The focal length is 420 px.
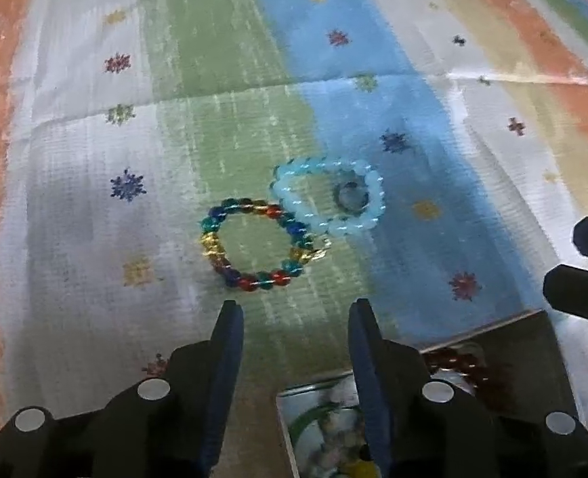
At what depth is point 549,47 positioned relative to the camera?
432 mm

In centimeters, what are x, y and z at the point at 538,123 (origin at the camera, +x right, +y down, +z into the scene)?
(24.3, -11.1, 35.0)

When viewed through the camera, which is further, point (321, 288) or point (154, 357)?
point (321, 288)

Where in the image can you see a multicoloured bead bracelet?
(258, 248)

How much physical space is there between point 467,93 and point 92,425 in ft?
1.243

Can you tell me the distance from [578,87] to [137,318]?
1.738ft

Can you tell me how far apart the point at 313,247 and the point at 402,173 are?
0.090 m

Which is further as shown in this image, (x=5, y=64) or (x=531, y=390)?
(x=5, y=64)

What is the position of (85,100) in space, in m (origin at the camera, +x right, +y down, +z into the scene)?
(-0.153, -0.099, 0.265)

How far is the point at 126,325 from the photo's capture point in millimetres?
209

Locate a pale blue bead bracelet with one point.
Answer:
[330,196]

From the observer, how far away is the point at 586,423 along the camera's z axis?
222mm

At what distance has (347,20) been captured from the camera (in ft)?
1.159

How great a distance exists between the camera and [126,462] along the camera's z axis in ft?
0.194

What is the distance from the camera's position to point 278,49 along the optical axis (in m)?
0.320

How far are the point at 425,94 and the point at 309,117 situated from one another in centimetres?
11.1

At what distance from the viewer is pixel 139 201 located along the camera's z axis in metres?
0.242

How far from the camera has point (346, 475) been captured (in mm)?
191

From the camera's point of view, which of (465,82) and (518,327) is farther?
(465,82)
